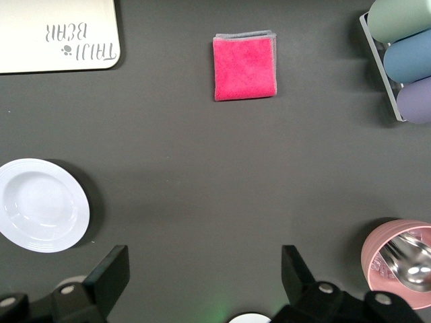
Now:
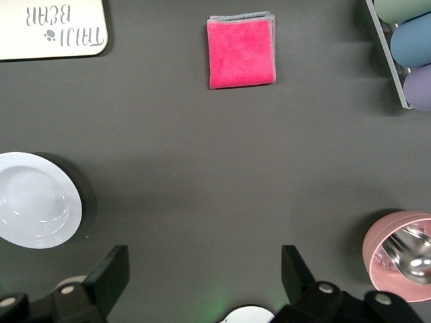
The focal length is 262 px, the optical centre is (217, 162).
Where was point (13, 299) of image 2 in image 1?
on the gripper
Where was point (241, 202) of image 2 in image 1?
[243, 209]
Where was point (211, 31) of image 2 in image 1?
[216, 47]
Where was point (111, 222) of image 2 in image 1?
[117, 227]
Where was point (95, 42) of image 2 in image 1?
[109, 56]
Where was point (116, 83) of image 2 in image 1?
[127, 95]
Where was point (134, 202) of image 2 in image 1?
[140, 208]
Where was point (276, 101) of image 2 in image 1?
[277, 113]
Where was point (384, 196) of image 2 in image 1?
[381, 205]
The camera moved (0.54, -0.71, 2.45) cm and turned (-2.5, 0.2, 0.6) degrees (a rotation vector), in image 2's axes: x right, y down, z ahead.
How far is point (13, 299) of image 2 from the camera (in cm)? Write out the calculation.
In image 1: it moves with the camera, so can't triangulate
Estimated depth ≈ 10.4 cm
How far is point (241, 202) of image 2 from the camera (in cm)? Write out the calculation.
In image 1: (243, 209)
Lens distortion: small
With the camera's turn undone = (243, 209) rotated by (2.5, -0.2, -0.6) degrees = (242, 197)
Shift in y = 197 - 202 = -5 px, too small to triangulate
Estimated depth ≈ 56.0 cm
